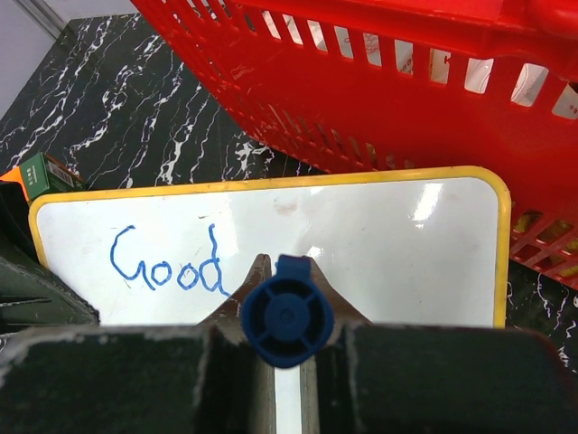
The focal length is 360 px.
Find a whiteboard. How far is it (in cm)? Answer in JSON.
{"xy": [410, 243], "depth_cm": 18.9}
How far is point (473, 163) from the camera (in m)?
0.190
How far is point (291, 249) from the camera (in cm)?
20.5
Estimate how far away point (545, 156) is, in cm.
15.2
